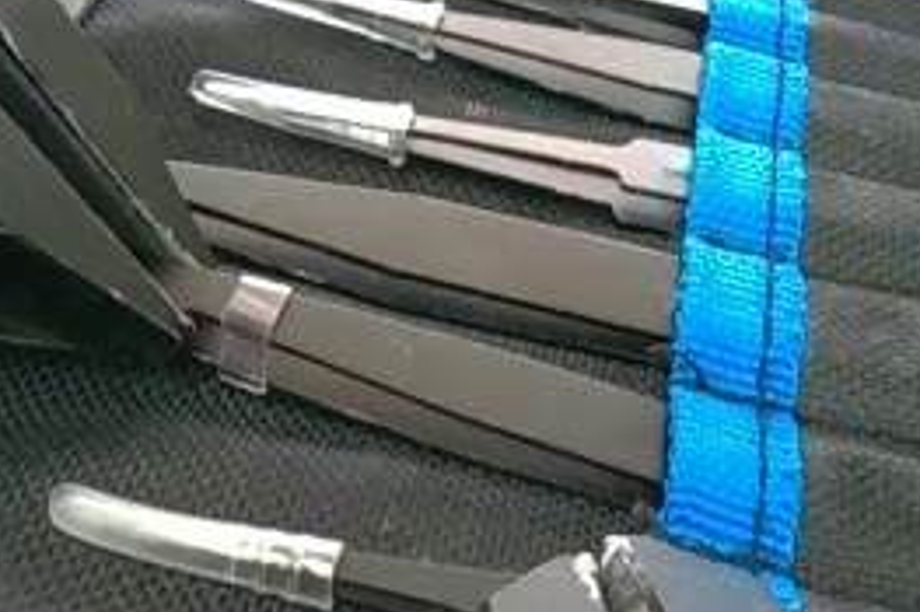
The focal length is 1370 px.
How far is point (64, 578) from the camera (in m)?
0.116
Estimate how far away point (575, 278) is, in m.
0.142
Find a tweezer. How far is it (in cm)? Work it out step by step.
Location: (638, 176)
Opposite edges: (203, 72), (689, 194)
Apparent size = √((689 − 203)² + (194 − 72)²) = 501 px
True size ≈ 5.9 cm
Depth = focal length × true size / apparent size = 1370 × 5.9 / 501 = 16.1 cm
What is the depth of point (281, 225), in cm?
14.2
